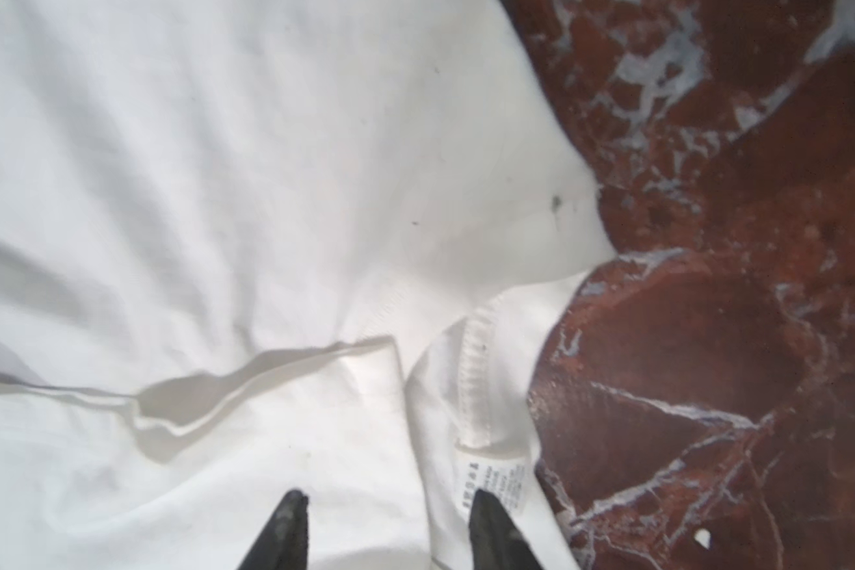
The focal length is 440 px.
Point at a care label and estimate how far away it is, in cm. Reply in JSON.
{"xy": [484, 472], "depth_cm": 15.1}
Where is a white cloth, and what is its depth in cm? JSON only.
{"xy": [168, 99], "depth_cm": 14.6}
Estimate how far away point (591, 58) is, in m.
0.13
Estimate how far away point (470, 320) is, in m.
0.15
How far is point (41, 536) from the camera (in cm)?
19.5
